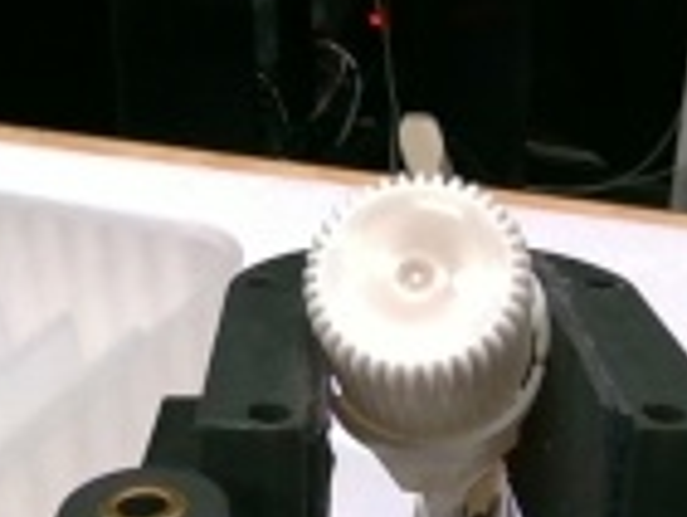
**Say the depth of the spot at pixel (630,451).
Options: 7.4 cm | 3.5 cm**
7.4 cm

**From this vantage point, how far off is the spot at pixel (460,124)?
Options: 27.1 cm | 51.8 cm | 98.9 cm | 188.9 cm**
188.9 cm

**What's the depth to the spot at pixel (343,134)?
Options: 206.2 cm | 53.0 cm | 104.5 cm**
206.2 cm

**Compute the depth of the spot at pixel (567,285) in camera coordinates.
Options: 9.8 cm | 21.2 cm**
9.8 cm

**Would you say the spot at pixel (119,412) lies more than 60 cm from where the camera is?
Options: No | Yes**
No

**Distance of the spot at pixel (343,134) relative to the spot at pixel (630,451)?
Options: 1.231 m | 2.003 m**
2.003 m

